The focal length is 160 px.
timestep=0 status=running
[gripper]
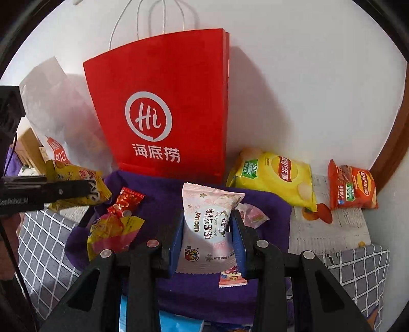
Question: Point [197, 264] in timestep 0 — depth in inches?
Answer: 3.7 inches.

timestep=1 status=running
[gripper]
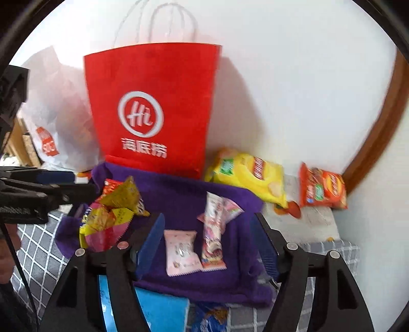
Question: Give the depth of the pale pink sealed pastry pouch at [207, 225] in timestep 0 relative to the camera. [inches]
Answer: 4.0 inches.

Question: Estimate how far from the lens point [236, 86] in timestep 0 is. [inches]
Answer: 9.9 inches.

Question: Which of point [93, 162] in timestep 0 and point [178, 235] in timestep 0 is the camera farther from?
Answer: Point [93, 162] in timestep 0.

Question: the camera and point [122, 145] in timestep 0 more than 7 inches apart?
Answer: Yes.

